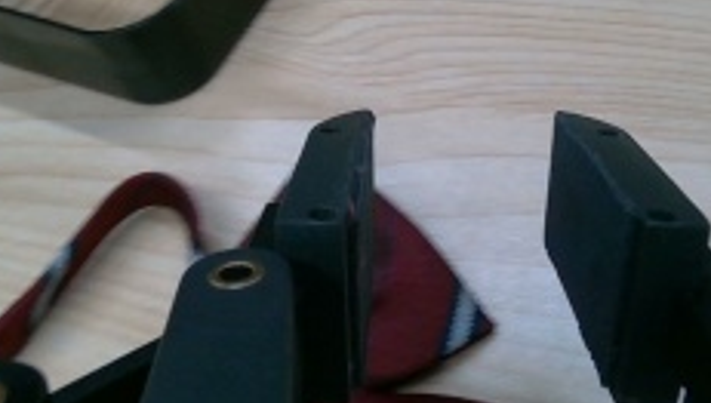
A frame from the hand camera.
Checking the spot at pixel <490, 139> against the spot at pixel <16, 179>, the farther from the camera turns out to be the spot at pixel <16, 179>.
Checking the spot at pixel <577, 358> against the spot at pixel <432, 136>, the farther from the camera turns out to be the spot at pixel <432, 136>.
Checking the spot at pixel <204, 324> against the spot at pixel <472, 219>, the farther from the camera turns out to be the spot at pixel <472, 219>.
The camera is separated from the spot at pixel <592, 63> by 0.172 meters.
